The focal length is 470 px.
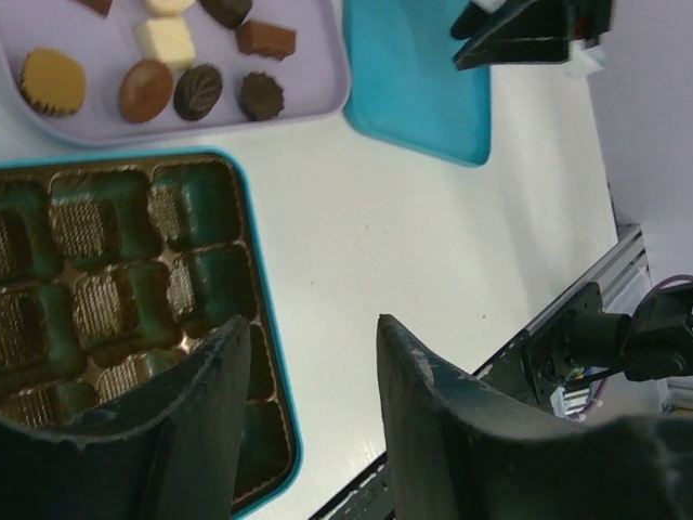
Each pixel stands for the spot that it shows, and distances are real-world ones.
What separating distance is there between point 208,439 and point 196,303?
15.9cm

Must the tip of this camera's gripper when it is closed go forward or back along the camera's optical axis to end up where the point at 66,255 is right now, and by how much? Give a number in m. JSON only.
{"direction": "forward", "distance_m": 0.044}

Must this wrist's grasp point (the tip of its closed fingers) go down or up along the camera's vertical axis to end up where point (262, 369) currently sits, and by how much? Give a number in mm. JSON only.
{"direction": "down", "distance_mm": 39}

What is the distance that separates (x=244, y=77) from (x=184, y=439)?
27.8 centimetres

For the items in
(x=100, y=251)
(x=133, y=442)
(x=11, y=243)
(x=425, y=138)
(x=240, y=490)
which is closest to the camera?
(x=133, y=442)

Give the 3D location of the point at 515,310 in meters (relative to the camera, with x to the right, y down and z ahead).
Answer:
(0.180, 0.054, 0.512)

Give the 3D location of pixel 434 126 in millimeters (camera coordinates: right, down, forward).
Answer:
(79, -121, 428)

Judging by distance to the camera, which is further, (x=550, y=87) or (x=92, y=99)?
(x=550, y=87)

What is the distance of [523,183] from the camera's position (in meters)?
0.533

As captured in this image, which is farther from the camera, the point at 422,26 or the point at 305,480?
the point at 422,26

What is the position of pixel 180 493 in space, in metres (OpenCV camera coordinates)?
(-0.023, 0.032, 0.062)

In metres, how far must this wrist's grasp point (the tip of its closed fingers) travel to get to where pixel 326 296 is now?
0.192

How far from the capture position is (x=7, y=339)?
17.6 cm

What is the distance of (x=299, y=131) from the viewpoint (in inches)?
12.97

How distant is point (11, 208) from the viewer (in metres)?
0.179

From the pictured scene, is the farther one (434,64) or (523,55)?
(434,64)

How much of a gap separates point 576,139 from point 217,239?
56.4cm

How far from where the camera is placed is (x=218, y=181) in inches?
9.13

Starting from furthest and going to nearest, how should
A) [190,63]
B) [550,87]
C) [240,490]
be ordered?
[550,87]
[190,63]
[240,490]

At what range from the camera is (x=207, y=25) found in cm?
28.2

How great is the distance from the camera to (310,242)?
332mm

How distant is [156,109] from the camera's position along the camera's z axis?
0.805 feet

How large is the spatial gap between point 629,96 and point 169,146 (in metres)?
0.703

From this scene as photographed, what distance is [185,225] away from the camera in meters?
0.226

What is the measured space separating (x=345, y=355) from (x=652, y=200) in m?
0.628

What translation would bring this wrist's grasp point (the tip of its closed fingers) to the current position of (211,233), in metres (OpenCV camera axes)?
(-0.057, -0.033, 0.084)

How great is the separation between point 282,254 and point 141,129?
116mm
